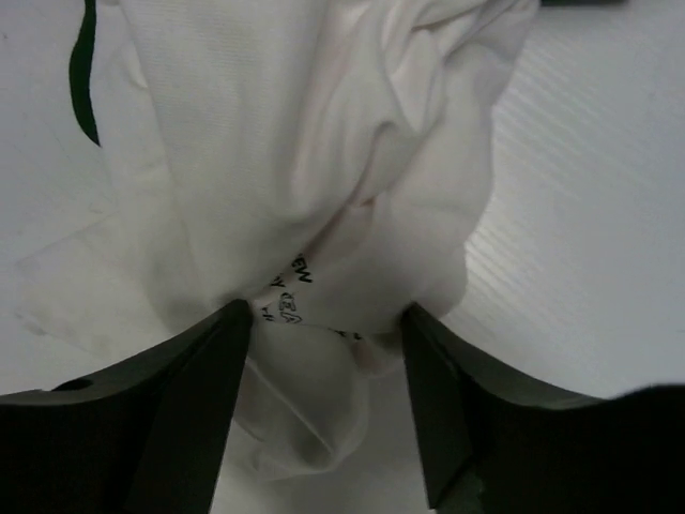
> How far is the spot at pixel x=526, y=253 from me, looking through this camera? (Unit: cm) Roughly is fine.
approximately 16 cm
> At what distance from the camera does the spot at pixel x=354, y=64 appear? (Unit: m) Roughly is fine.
approximately 0.12 m
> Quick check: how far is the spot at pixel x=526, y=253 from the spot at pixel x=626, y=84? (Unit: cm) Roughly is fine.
approximately 7 cm
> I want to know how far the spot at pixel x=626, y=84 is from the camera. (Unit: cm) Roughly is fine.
approximately 16 cm
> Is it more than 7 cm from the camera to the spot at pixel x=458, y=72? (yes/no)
yes
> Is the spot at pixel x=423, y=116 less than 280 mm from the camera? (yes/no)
yes
